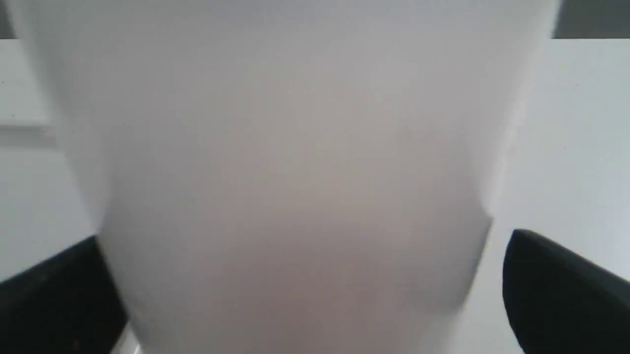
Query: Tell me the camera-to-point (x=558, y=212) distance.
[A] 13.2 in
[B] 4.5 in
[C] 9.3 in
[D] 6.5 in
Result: C
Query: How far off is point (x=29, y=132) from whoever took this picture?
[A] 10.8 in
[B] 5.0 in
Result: A
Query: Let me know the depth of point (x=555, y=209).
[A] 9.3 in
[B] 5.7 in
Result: A
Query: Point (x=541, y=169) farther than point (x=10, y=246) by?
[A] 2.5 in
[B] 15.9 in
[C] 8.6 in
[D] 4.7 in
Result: A
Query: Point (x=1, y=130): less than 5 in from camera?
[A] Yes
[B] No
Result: B
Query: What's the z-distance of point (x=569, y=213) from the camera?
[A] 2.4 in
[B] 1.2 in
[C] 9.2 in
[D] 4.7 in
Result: C
